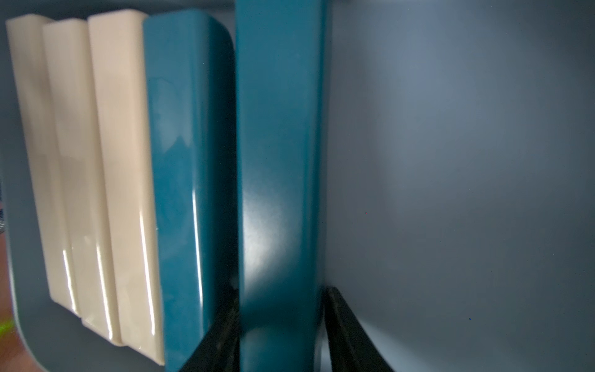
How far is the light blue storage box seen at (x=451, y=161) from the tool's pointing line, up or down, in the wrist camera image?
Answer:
6.0 cm up
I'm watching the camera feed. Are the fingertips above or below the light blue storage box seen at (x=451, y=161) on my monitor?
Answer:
below
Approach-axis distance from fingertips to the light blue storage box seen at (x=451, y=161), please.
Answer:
1.2 cm
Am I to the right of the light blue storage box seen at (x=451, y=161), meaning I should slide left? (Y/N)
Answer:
N
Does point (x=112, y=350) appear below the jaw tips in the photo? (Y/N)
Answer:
Y
